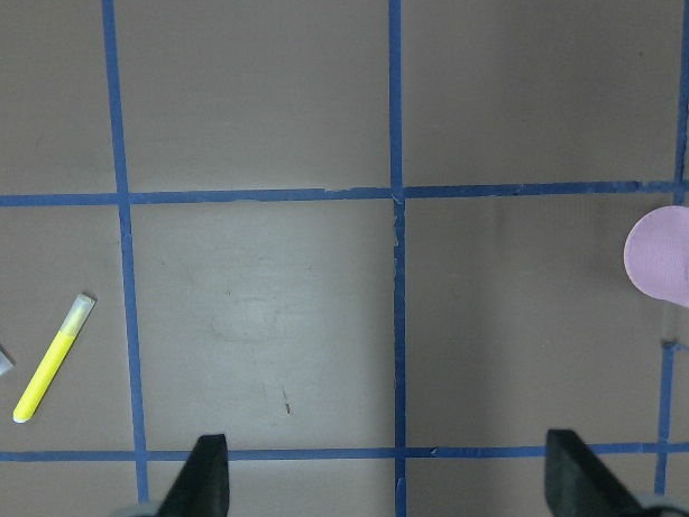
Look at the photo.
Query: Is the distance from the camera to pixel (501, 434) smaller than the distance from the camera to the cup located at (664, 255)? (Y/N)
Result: N
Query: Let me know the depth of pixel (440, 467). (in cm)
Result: 48.3 centimetres.
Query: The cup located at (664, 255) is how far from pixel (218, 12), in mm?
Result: roughly 404 millimetres
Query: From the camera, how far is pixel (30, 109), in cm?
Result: Around 44.7 centimetres.
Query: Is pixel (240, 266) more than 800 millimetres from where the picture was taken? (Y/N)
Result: N
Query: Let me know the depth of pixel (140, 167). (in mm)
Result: Approximately 452 millimetres.
